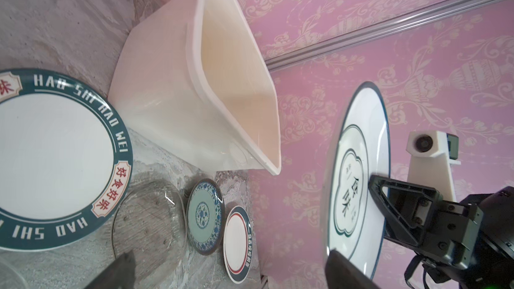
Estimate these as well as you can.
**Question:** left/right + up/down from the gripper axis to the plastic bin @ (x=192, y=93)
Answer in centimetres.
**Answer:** 4 to the left, 3 up

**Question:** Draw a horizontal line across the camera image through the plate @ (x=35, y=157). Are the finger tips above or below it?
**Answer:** below

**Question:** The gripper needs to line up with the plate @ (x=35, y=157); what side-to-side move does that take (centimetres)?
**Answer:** 21 to the left

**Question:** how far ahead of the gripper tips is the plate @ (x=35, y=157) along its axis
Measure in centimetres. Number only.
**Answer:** 13

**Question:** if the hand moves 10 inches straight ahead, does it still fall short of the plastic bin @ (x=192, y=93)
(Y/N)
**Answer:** N

